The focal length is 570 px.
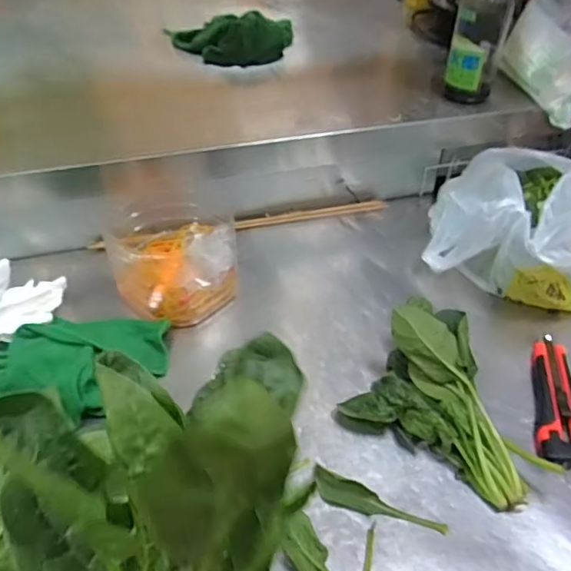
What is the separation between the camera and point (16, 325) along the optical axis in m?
0.595

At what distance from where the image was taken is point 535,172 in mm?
772

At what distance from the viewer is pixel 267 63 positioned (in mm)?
889

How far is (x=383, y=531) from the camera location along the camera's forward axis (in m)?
0.466

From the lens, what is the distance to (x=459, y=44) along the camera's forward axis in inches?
29.67

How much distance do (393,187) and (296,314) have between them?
0.304 meters

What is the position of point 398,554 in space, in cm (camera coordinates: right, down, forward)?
(9.1, 21.7, 45.3)

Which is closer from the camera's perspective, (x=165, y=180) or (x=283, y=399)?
(x=283, y=399)

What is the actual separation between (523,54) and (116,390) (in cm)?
79.9

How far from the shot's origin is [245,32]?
0.849 meters

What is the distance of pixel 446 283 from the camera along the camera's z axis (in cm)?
72.8

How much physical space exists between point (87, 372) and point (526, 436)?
0.430 meters

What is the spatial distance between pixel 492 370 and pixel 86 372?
436 millimetres

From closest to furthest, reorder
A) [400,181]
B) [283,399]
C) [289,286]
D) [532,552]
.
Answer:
[283,399], [532,552], [289,286], [400,181]

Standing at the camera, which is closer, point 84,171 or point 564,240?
point 564,240

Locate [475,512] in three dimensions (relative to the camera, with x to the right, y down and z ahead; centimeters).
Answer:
(16.4, 19.6, 48.2)

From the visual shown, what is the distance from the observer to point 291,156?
733mm

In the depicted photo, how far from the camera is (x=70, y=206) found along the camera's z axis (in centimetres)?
71.9

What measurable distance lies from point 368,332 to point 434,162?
31.3 centimetres

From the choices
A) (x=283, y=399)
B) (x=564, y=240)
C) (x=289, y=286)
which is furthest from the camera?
(x=289, y=286)

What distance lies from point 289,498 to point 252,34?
30.39 inches

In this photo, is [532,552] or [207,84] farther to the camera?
[207,84]

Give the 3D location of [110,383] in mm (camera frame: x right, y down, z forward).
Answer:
(-72, 41, 236)
